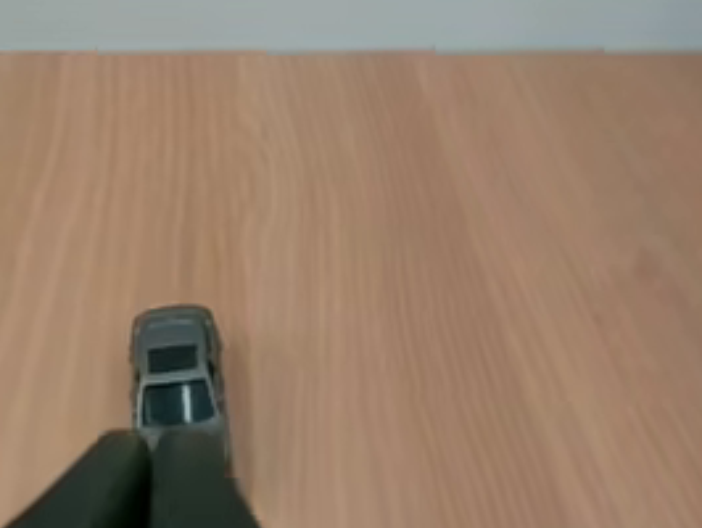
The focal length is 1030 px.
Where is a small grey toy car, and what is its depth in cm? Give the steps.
Location: (175, 339)
Edge pixels: (137, 387), (224, 384)
Size in the image = sqrt((224 - 137)**2 + (387 - 384)**2) = 87 px
Physical size ~ 2.4 cm
Distance = focal length * physical size / size in the image = 1030 * 2.4 / 87 = 28.4 cm
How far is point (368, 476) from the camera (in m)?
0.282
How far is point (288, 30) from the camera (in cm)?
49.0
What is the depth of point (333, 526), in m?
0.268
